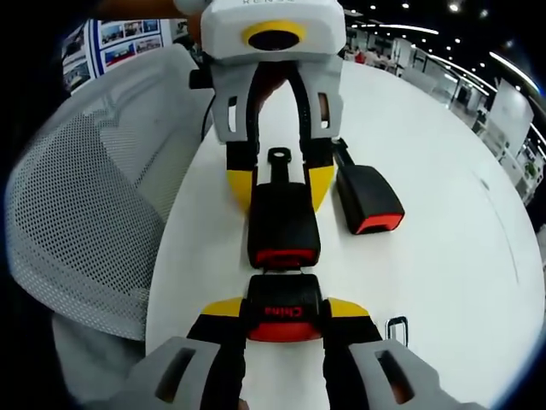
The camera is separated from the spot at (282, 257) by 0.127m.
The distance between the lens and the spot at (306, 178) is 0.148m.
The range from the camera to the spot at (312, 102) is 0.113m.
The nearer to the camera, of the spot at (224, 254) and the spot at (372, 326), is the spot at (372, 326).
Relative to the camera, the spot at (189, 200) sits at a depth of 0.186m.
The straight-line distance between the spot at (350, 269) and the spot at (312, 102) is 0.136m.
